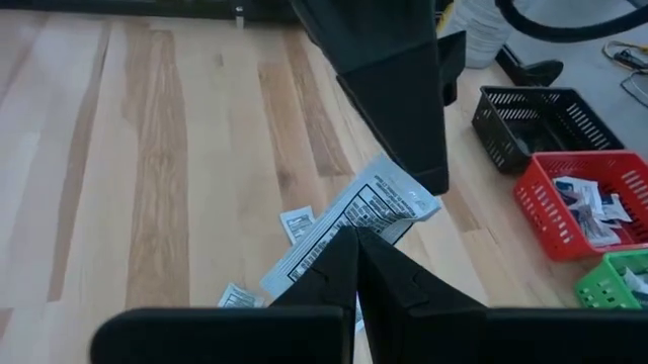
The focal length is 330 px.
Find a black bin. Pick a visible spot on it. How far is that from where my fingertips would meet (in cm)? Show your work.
Where the fingertips would meet: at (356, 238), depth ≈ 10.9 cm
Black bin: at (530, 119), depth ≈ 46.7 cm
Forward = object depth − fingertip depth = 46.7 − 10.9 = 35.8 cm
Right of the fingertips ≈ 28.3 cm
Down from the fingertips ≈ -10.9 cm
Distance = √(forward² + right² + down²) = √(35.8² + 28.3² + (-10.9)²) = 46.9 cm
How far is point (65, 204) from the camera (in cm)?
28.3
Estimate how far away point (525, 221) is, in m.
0.368
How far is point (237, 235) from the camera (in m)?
0.297
